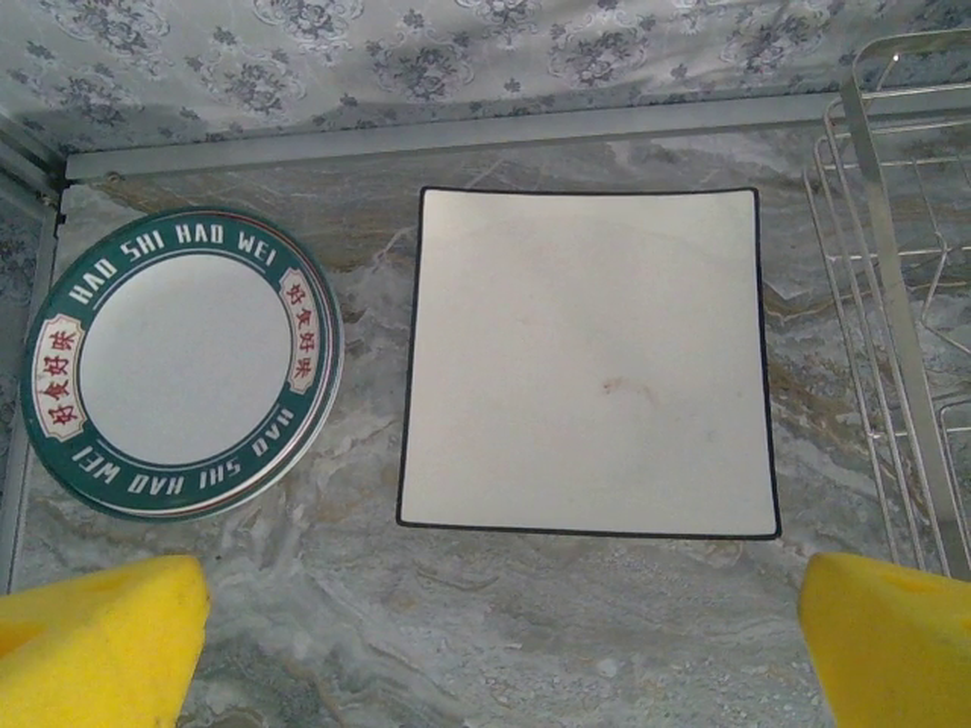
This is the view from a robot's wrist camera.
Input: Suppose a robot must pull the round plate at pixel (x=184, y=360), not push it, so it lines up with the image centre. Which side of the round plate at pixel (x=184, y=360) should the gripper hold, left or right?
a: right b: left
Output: a
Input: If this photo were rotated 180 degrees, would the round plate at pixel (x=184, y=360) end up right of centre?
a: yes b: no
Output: a
